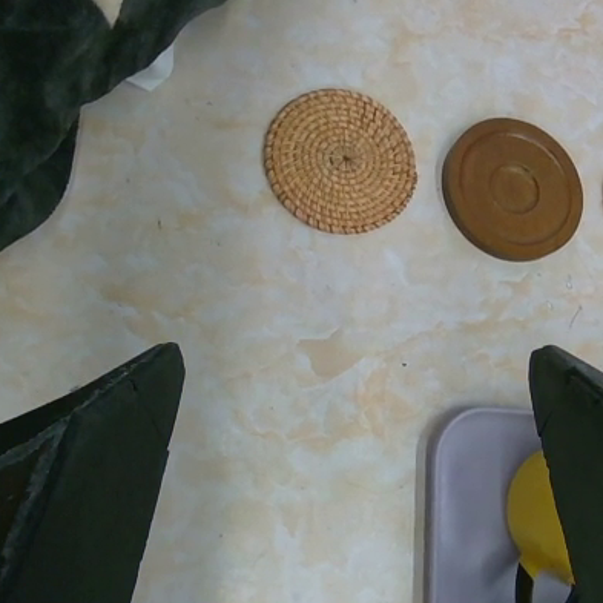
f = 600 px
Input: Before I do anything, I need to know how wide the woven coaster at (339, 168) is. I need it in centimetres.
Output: The woven coaster at (339, 168): about 10.5 centimeters.
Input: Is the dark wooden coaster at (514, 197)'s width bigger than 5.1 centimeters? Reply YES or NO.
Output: YES.
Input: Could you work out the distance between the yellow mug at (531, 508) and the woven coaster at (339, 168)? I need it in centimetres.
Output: Best guess: 24.8 centimeters.
